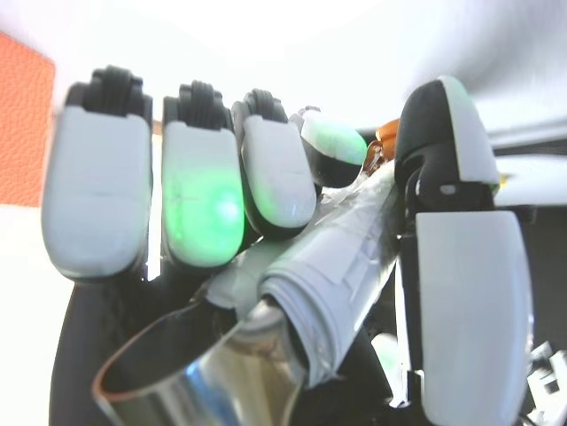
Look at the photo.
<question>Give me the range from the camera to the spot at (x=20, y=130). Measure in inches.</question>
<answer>about 7.0 in</answer>
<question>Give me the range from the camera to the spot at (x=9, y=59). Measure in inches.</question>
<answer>about 6.5 in</answer>
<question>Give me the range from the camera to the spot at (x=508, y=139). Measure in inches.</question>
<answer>about 9.8 in</answer>
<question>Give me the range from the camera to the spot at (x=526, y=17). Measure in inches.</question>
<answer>about 4.7 in</answer>
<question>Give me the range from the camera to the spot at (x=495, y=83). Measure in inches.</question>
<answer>about 6.8 in</answer>
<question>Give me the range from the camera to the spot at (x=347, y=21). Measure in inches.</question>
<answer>about 5.4 in</answer>
